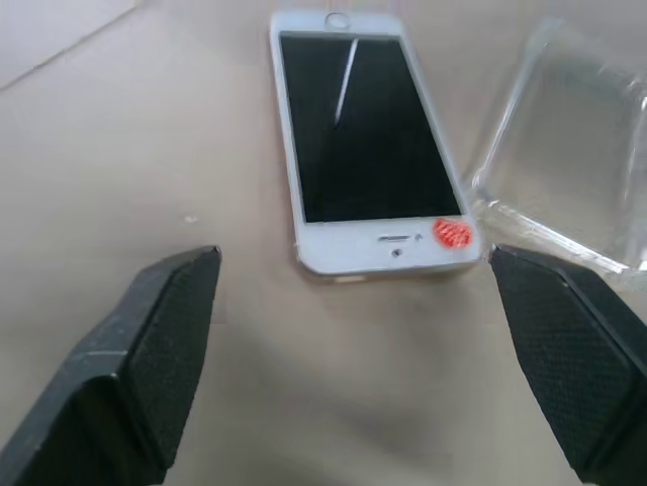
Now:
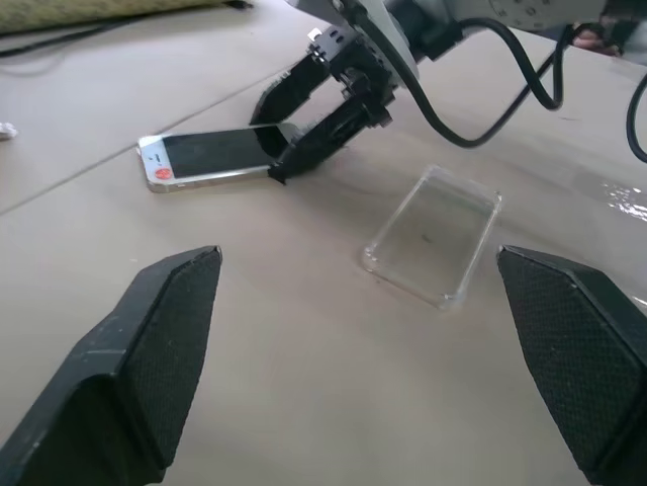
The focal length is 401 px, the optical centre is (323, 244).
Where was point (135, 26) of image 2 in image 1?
out of view
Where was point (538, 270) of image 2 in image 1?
on the gripper
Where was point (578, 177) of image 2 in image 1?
out of view
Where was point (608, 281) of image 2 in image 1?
on the gripper
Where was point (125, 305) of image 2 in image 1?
on the gripper
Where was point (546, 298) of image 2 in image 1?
on the gripper
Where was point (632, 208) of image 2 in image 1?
out of view
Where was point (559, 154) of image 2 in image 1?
out of view
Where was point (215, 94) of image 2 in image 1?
out of view
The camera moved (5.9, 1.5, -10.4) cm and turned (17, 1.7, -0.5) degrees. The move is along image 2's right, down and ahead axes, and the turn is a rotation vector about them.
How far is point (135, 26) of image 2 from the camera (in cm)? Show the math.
Match in image 1: out of view, so can't triangulate
Estimated depth ≈ 39.7 cm
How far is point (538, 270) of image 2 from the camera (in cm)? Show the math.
Match in image 1: it moves with the camera, so can't triangulate
Estimated depth ≈ 8.2 cm
